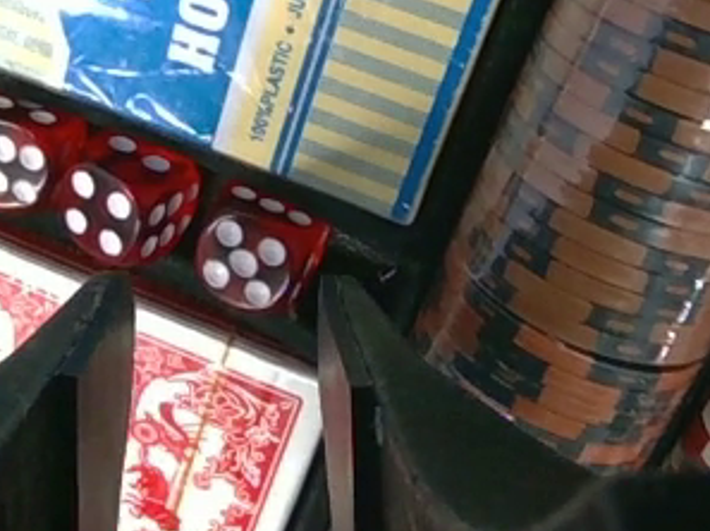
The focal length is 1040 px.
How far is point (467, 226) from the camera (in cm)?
14.7
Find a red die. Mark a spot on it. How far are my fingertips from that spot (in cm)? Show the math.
Where the fingertips would meet: at (230, 298), depth ≈ 14.9 cm
Red die: at (264, 242), depth ≈ 16.4 cm
Ahead = object depth - fingertip depth = 16.4 - 14.9 = 1.5 cm
Right of the fingertips ≈ 0.5 cm
Down from the fingertips ≈ -0.7 cm
Total distance = sqrt(ahead^2 + right^2 + down^2) = sqrt(1.5^2 + 0.5^2 + (-0.7)^2) = 1.7 cm
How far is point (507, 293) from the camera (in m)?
0.138
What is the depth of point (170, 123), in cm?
16.0
